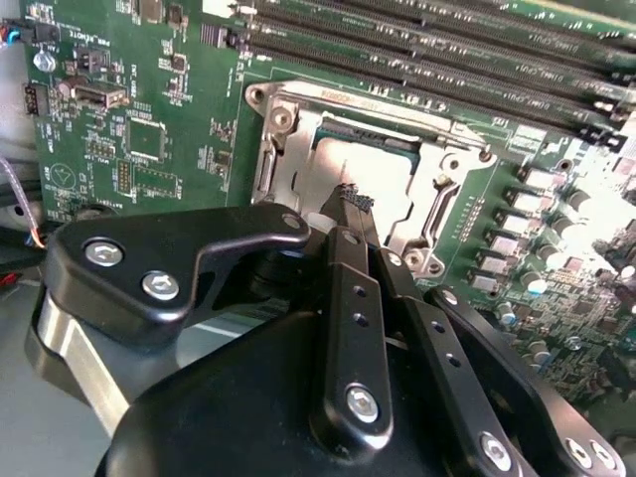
| point (54, 153) distance from viewpoint | 177 mm |
| point (420, 411) distance from viewpoint | 76 mm |
| point (217, 303) distance from viewpoint | 103 mm |
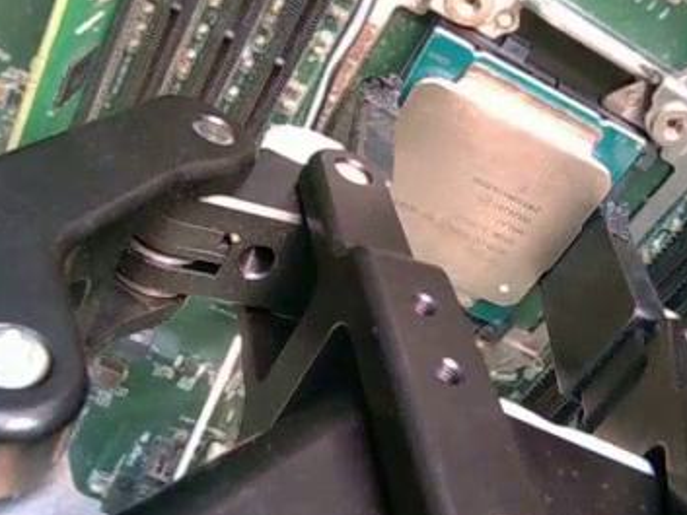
| point (277, 205) distance from viewpoint | 108 mm |
| point (604, 508) distance from viewpoint | 80 mm |
| point (318, 228) distance from viewpoint | 102 mm |
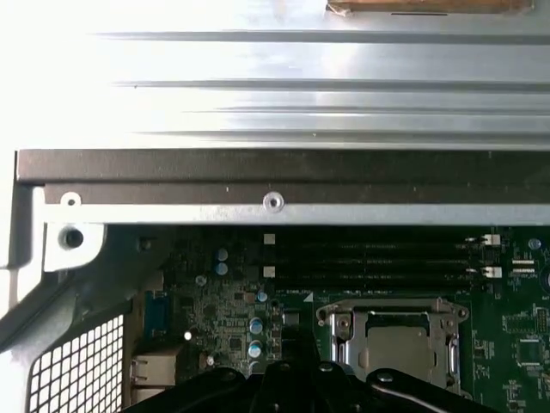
| point (289, 362) distance from viewpoint | 112 mm |
| point (174, 374) distance from viewpoint | 195 mm |
| point (19, 313) distance from viewpoint | 89 mm |
